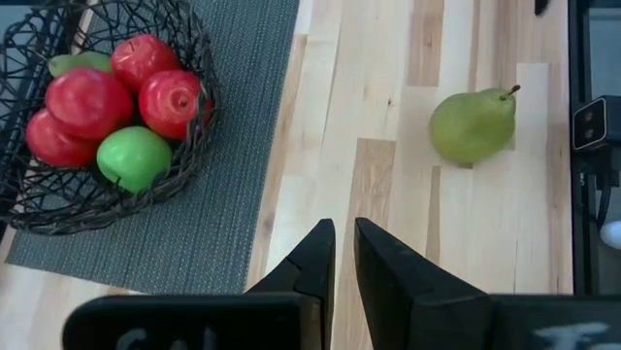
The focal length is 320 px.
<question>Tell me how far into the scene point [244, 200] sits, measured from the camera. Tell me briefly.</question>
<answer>Around 15.7 inches.</answer>
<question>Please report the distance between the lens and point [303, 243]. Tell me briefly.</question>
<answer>I'd estimate 3.3 inches.</answer>
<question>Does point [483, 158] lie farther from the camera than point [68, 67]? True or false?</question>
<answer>false</answer>
